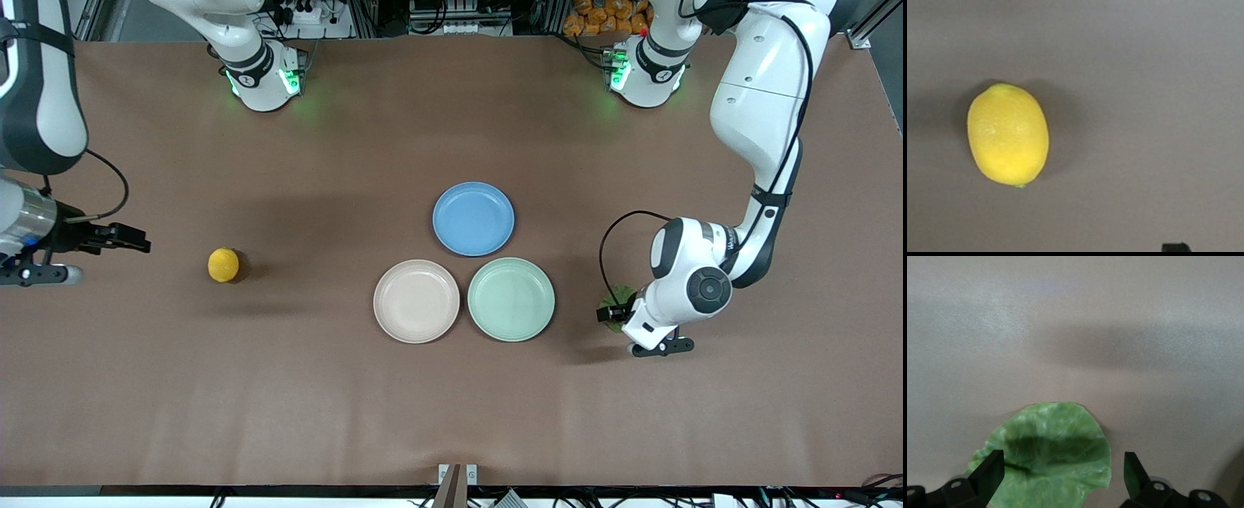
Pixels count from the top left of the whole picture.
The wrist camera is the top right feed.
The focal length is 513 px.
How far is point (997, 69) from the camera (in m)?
0.44
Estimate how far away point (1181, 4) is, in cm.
41.8
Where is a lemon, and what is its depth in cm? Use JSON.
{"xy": [1006, 132], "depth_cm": 36.9}
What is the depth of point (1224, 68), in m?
0.43
